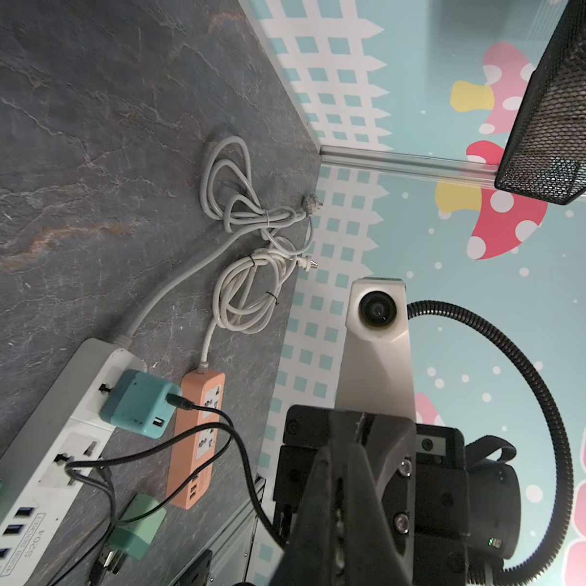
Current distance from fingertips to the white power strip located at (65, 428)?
24.7 centimeters

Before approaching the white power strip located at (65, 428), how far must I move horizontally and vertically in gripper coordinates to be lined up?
19.7 centimeters to the left; 10.6 centimeters down

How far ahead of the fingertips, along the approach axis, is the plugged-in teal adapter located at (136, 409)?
12.6 centimeters

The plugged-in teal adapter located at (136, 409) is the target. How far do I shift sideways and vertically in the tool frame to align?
15.8 centimeters to the left; 11.0 centimeters down

